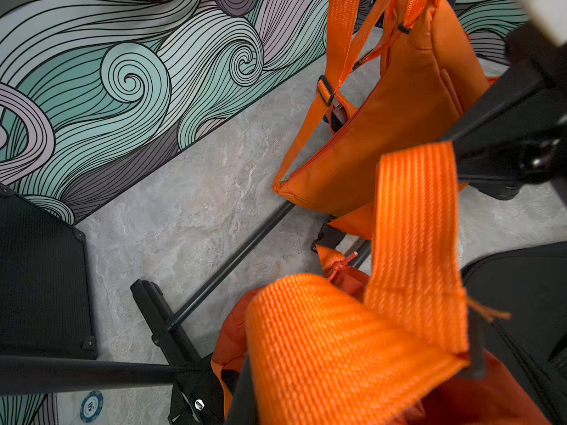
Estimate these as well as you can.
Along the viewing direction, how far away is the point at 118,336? 41.7 centimeters.
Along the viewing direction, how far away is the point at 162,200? 56.8 centimeters.
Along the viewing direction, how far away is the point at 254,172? 56.4 centimeters.
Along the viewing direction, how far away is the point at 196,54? 57.4 centimeters.
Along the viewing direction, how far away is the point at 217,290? 43.7 centimeters.
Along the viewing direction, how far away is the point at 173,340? 37.1 centimeters.
